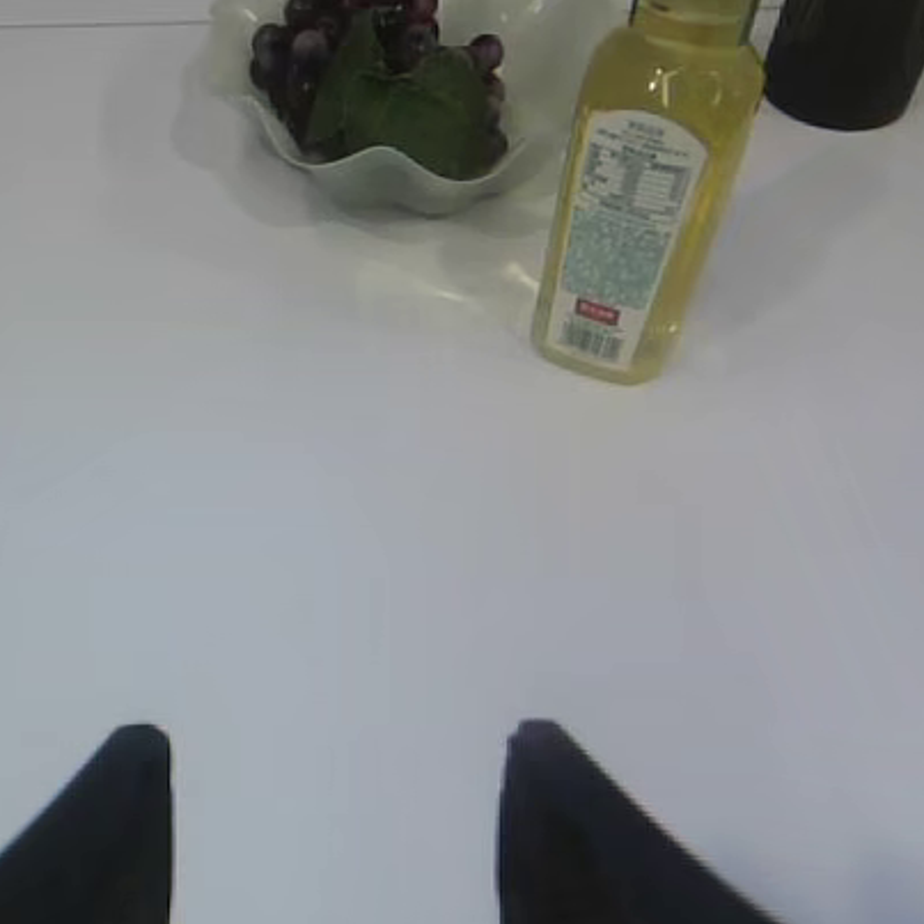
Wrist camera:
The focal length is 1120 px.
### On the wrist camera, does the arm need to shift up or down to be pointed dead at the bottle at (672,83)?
Head up to aim at the bottle at (672,83).

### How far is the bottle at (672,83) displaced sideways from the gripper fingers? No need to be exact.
I'd say 11 centimeters to the right.

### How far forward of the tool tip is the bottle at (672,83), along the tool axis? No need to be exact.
Looks like 27 centimeters.

